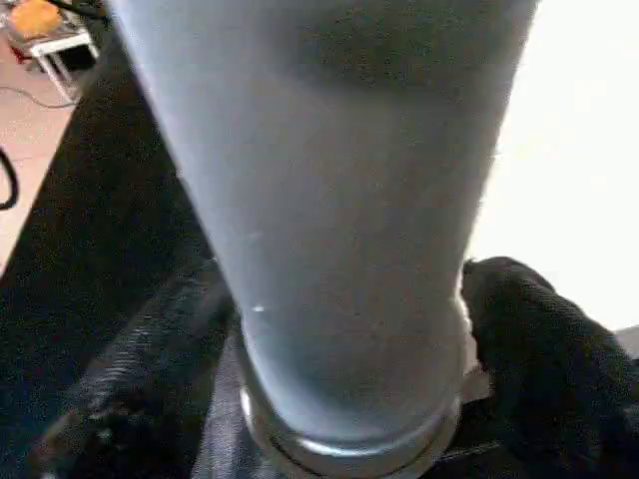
Q1. From the camera, how far is point <105, 419>?
A1. 56 mm from the camera.

